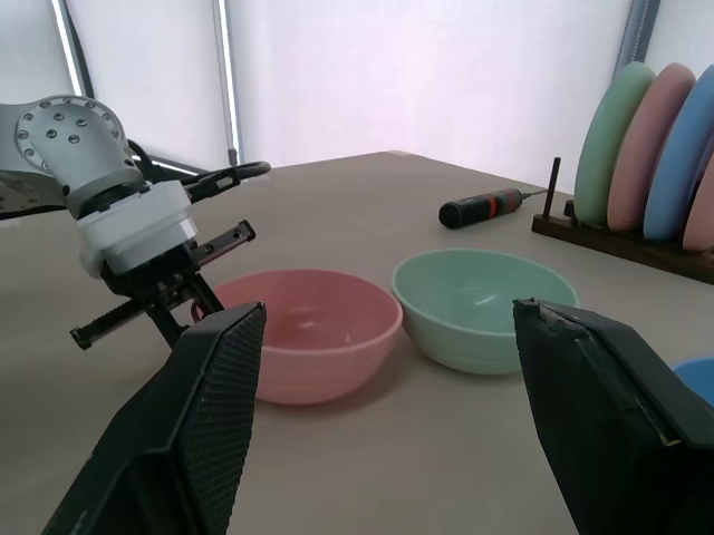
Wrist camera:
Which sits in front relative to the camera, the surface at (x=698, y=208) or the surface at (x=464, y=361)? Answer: The surface at (x=464, y=361).
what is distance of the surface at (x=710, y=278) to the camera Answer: 17.1 in.
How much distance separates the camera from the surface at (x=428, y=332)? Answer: 11.4 in.
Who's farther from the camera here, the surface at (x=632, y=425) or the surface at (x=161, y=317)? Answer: The surface at (x=161, y=317).
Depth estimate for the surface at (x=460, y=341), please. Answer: 11.1 in.
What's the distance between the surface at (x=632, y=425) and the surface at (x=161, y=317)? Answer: 10.0 in.
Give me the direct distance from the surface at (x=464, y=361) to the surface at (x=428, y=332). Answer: 1.2 in.
